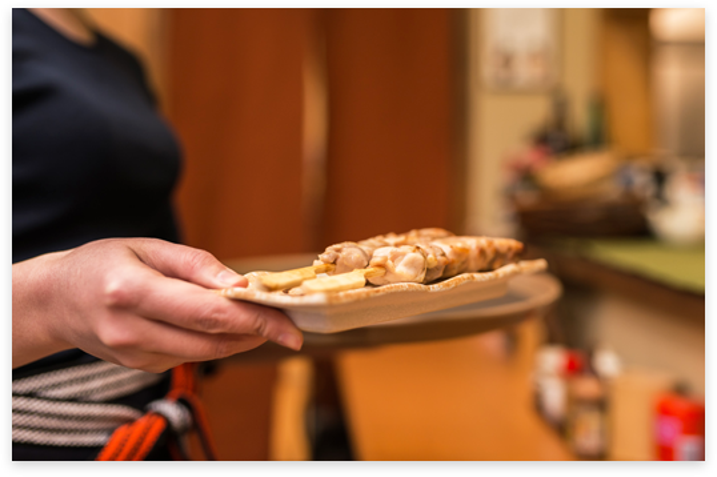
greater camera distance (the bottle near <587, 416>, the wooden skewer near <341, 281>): The bottle.
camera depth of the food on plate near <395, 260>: 48.1 centimetres.
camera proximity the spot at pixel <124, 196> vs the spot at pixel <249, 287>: The spot at pixel <249, 287>.
